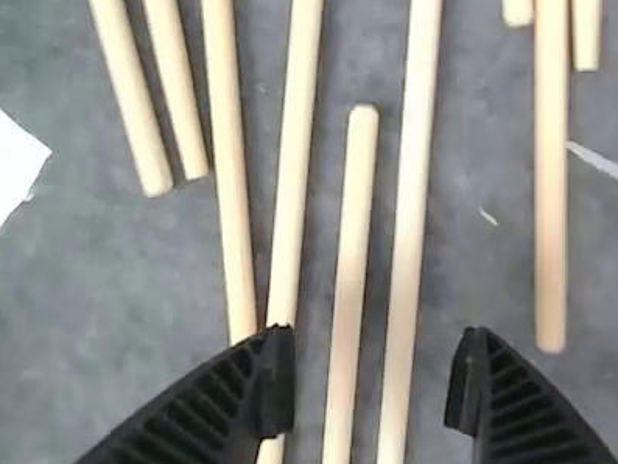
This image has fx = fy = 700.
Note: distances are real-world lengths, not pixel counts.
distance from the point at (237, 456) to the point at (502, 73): 3in.
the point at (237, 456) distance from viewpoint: 4in.
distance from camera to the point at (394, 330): 6in.
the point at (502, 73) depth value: 5in.
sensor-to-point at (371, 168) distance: 5in.
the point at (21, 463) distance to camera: 6in.
